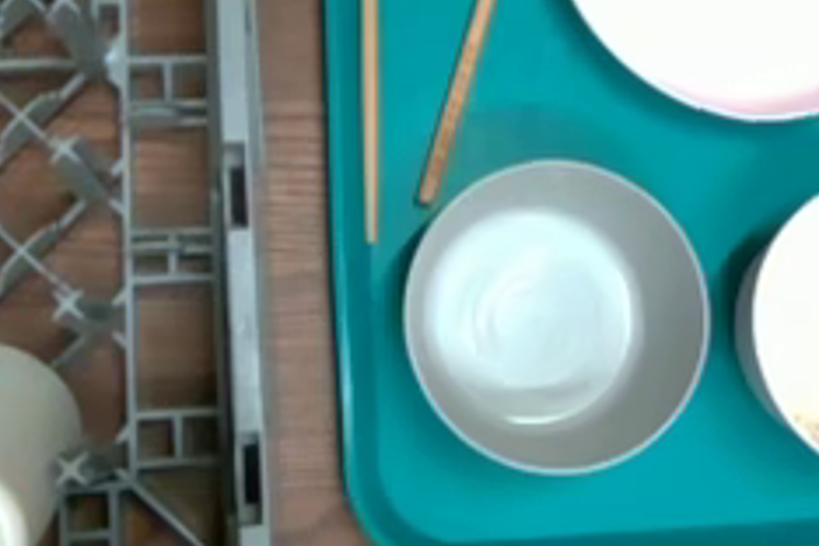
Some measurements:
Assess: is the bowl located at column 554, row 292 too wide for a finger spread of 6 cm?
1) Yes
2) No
1
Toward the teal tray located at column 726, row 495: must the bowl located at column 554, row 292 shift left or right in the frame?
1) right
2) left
1
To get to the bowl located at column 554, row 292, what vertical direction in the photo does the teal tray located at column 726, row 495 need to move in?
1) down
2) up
2
